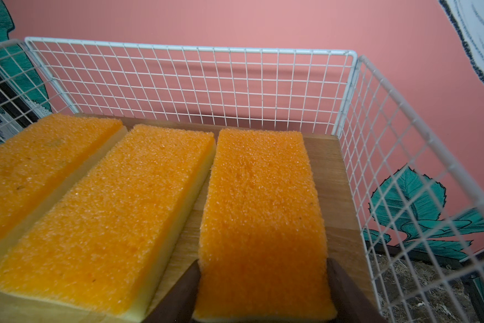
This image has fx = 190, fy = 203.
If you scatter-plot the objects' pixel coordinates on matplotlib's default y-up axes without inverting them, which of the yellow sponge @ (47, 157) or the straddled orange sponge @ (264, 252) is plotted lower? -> the yellow sponge
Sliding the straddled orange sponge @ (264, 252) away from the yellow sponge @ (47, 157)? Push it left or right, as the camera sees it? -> right
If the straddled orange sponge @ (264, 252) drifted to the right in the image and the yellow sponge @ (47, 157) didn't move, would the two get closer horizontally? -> no
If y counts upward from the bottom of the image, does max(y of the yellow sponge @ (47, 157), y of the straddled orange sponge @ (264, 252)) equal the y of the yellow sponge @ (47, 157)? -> yes
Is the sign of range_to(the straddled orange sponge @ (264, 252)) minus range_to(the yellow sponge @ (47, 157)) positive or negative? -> negative
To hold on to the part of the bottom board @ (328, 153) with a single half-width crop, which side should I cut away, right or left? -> left
